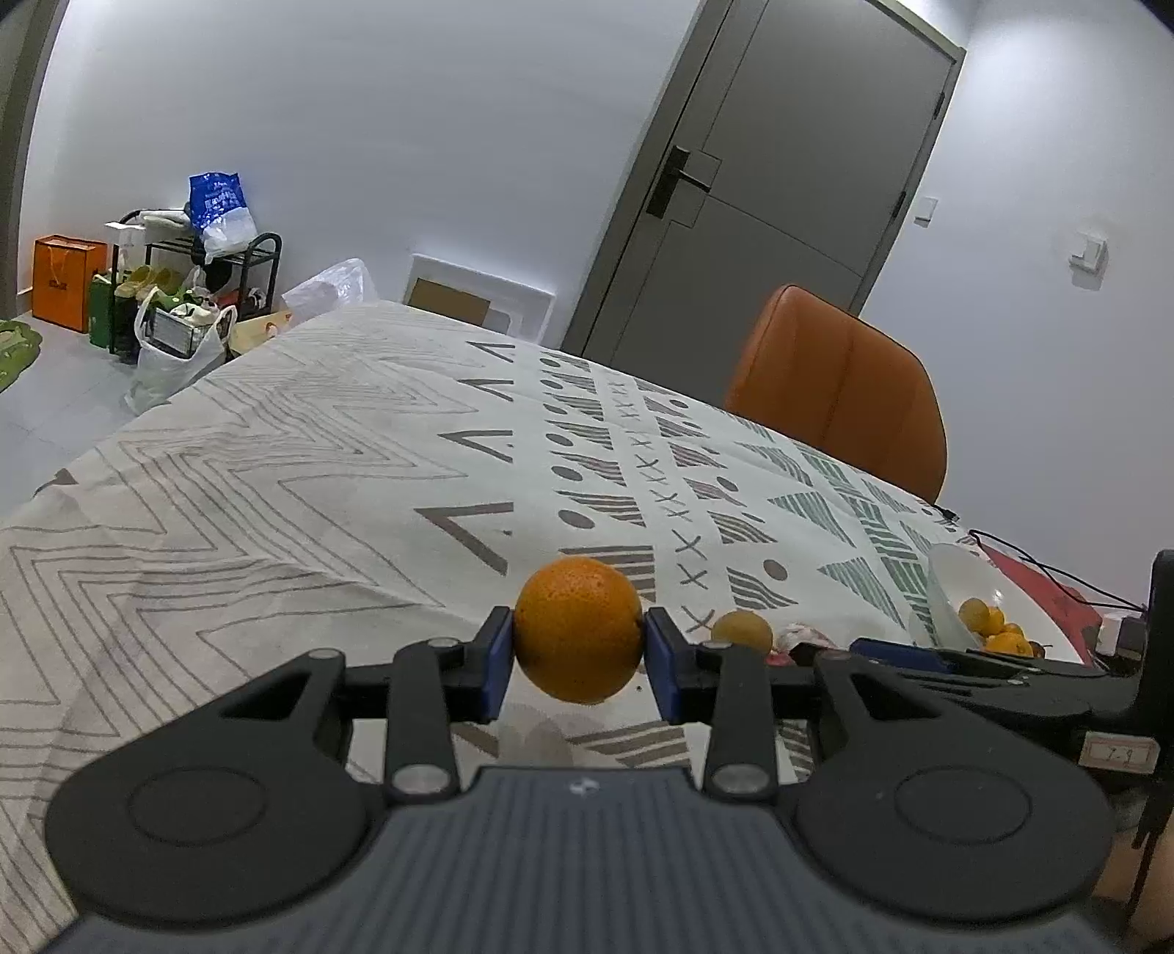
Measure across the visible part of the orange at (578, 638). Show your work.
Physical size ≈ 4.0 cm
Endpoints: (576, 555), (580, 703)
Size in pixels = sqrt((580 - 576)^2 + (703 - 555)^2) = 148 px
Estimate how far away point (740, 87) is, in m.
1.28
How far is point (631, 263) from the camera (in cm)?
158.4
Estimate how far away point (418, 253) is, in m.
1.53
